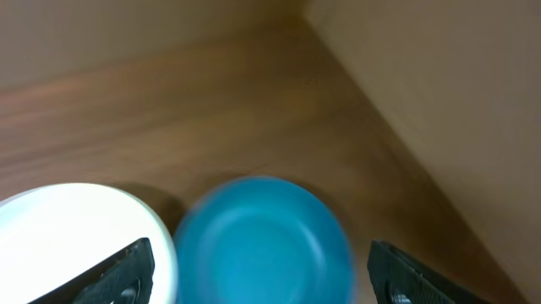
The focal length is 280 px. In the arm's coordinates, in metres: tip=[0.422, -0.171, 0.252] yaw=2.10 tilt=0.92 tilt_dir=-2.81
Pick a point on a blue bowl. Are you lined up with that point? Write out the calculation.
Blue bowl: at (262, 244)
Spot straight below the gripper: (214, 277)
Error right in the picture: about 0.057 m
Error up in the picture: about 0.041 m
Picture right, in the arm's axes = (cos(yaw), sin(yaw)) = (cos(2.10), sin(2.10)) = (-0.505, 0.863)
Picture up, in the arm's axes = (-sin(yaw), cos(yaw)) = (-0.863, -0.505)
Move = error right * picture right + error up * picture up = 0.057 * (-0.505, 0.863) + 0.041 * (-0.863, -0.505) = (-0.064, 0.028) m
Goal = tip + move = (0.422, -0.171) + (-0.064, 0.028) = (0.358, -0.143) m
Distance to move = sqrt((-0.064)^2 + 0.028^2) = 0.070 m
Lined up (within 0.02 m)? 0.070 >= 0.02, so no
